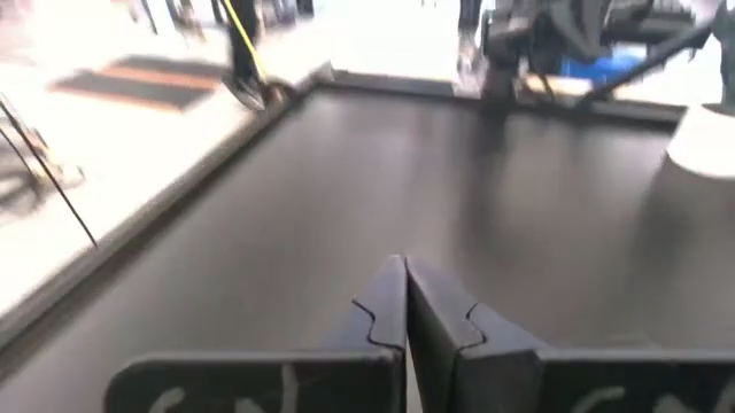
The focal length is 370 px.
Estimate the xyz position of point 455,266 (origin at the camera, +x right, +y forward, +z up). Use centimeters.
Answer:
(8.5, 37.5, -5.8)

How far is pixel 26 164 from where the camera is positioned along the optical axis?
210.5 cm

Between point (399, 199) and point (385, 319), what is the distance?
1.302 ft

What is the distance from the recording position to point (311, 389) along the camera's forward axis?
36 millimetres

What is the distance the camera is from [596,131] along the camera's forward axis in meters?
0.58

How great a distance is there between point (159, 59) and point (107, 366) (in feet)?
12.79

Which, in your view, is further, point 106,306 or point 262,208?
point 262,208

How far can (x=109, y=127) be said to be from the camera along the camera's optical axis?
2464 mm

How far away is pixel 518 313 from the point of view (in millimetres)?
331

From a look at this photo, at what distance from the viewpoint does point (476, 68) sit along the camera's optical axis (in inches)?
28.12

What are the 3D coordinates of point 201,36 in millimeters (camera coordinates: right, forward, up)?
(-1792, 3908, 1842)

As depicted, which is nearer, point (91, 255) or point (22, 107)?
point (91, 255)

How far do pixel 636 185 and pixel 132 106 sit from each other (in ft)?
10.32

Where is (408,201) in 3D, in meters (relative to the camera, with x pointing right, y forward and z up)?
(0.046, 0.457, 0.010)

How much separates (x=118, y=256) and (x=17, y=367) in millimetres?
121

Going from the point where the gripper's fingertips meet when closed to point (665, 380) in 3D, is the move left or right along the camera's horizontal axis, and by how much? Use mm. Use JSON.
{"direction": "right", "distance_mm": 19}

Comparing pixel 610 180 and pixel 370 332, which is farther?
pixel 610 180

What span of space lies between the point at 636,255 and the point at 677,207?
0.12 m

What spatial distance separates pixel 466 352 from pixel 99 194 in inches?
92.37

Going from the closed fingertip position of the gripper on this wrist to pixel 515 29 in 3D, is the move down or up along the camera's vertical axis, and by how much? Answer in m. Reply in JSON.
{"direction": "up", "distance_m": 0.227}

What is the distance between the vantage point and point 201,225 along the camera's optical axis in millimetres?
433

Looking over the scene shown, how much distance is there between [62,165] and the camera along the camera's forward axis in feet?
6.96

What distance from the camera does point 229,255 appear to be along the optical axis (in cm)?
39.5

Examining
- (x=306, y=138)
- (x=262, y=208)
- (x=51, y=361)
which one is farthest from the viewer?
(x=306, y=138)

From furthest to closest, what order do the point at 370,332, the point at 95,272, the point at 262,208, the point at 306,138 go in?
1. the point at 306,138
2. the point at 262,208
3. the point at 95,272
4. the point at 370,332

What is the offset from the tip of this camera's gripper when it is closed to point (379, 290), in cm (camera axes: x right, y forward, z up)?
(-0.8, -2.9, 0.1)

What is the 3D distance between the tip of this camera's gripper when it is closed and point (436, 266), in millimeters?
275
